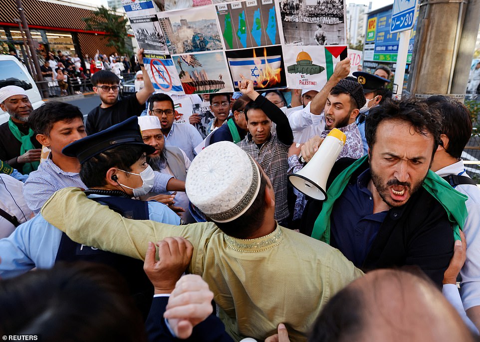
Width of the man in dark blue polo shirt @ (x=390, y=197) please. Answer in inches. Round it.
19
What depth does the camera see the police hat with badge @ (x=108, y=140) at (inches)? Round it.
39
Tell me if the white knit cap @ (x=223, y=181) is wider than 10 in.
Nope.
